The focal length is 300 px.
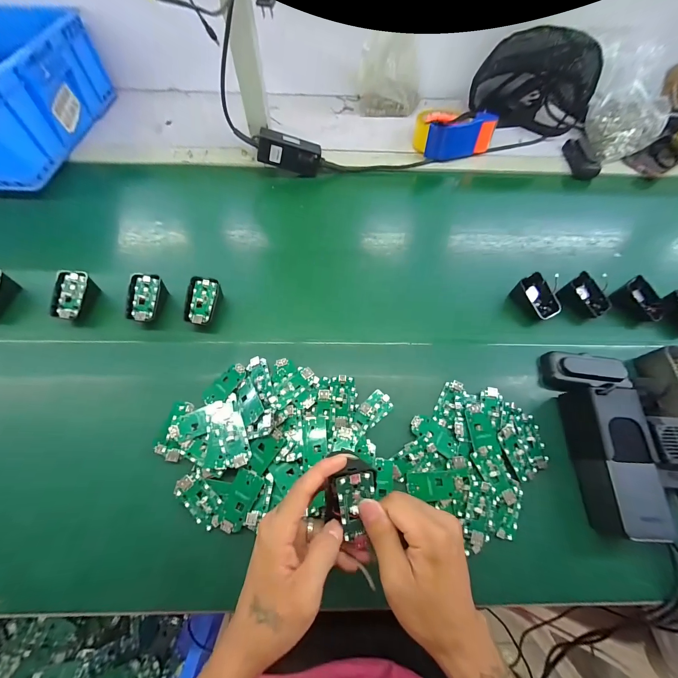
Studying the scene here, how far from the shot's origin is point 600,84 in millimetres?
631

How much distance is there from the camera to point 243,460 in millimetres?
339

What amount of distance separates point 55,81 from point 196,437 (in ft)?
2.44

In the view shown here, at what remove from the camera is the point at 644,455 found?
0.33 meters

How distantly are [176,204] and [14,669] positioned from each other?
940 mm

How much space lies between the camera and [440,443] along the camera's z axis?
371 millimetres

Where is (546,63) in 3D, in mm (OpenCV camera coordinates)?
(455, -604, 655)

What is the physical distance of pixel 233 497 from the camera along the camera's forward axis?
335mm

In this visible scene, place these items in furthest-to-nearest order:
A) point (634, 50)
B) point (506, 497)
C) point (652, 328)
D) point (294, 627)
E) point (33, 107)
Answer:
point (634, 50)
point (33, 107)
point (652, 328)
point (506, 497)
point (294, 627)

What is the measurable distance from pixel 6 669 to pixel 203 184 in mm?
961

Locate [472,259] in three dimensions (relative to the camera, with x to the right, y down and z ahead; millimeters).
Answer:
(247, -146, 553)

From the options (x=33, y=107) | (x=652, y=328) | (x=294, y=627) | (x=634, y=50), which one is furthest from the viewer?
(x=634, y=50)

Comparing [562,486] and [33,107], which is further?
[33,107]

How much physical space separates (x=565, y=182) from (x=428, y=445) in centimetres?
66.8

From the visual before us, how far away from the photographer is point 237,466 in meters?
0.34

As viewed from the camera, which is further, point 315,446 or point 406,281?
point 406,281

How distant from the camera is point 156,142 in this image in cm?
67.0

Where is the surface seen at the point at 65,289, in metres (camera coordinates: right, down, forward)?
(-0.394, -0.071, 0.429)

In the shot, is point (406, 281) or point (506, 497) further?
point (406, 281)

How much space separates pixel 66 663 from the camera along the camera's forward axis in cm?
49.8

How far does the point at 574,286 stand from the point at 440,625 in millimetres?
466

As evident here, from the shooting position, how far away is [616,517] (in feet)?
1.04

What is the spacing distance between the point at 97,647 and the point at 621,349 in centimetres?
98.6
